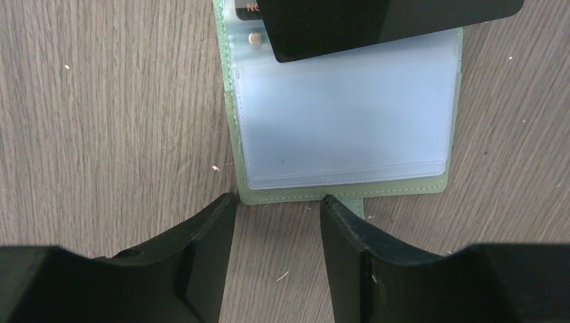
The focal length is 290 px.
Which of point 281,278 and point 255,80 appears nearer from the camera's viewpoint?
point 255,80

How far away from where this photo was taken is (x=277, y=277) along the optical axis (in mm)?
171

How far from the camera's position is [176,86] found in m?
0.131

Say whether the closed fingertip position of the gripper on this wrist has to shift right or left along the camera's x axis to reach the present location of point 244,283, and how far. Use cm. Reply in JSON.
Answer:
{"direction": "left", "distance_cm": 1.9}

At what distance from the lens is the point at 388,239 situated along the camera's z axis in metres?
0.087

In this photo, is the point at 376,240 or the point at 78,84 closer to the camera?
the point at 376,240

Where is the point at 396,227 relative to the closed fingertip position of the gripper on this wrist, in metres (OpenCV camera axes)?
(0.067, 0.017, 0.012)

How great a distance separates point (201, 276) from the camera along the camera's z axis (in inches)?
3.42

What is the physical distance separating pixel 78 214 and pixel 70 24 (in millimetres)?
93

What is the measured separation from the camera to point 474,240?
16.6 cm

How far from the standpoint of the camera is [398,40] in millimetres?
115

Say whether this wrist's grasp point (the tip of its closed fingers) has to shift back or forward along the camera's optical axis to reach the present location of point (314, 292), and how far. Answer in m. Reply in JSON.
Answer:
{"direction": "forward", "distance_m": 0.026}

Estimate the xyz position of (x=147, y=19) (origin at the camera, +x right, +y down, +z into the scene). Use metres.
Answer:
(-0.056, -0.061, 0.121)

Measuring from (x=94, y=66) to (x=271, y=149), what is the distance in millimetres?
86

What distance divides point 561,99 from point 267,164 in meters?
0.144

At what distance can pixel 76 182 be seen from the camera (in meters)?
0.146

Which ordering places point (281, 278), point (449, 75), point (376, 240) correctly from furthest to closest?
point (281, 278)
point (449, 75)
point (376, 240)

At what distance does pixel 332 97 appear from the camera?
124mm

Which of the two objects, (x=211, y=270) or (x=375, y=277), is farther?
(x=211, y=270)

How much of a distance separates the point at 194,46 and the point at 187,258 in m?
0.092

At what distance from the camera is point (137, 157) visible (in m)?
0.142

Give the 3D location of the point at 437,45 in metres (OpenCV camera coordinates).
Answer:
(0.063, -0.048, 0.117)

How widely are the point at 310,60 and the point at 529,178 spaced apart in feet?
0.440

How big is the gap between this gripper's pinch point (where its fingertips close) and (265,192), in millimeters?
7

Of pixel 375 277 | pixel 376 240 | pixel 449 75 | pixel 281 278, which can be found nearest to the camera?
pixel 375 277

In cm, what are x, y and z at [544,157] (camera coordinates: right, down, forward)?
(13.6, -0.4, 14.9)

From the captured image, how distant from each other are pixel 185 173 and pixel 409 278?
121 millimetres
